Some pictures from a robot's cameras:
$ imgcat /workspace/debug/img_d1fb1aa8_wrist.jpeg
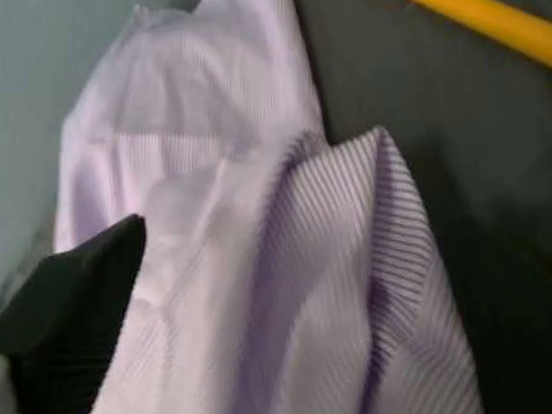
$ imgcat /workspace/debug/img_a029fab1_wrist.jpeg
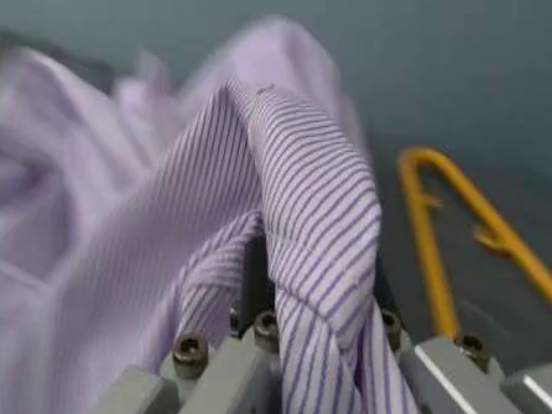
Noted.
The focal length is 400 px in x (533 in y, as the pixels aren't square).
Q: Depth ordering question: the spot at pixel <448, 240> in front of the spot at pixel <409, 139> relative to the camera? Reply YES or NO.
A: YES
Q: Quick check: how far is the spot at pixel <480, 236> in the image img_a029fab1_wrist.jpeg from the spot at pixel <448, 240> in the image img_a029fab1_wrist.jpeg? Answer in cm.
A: Best guess: 2.8 centimeters.
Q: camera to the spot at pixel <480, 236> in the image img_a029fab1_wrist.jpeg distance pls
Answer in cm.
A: The spot at pixel <480, 236> in the image img_a029fab1_wrist.jpeg sits about 35.9 centimeters away.
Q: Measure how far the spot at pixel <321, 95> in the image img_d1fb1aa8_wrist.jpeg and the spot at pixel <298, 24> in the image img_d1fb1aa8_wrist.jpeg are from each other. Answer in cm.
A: roughly 4.2 centimeters
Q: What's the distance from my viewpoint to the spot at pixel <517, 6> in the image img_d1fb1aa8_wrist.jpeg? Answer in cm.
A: Estimated at 17.4 centimeters.
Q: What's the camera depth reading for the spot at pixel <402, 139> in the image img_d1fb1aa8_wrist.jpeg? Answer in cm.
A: It's roughly 20.0 centimeters from the lens.
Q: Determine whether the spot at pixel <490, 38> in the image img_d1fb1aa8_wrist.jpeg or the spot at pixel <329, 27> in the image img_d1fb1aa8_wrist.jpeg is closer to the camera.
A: The spot at pixel <490, 38> in the image img_d1fb1aa8_wrist.jpeg sits closer.
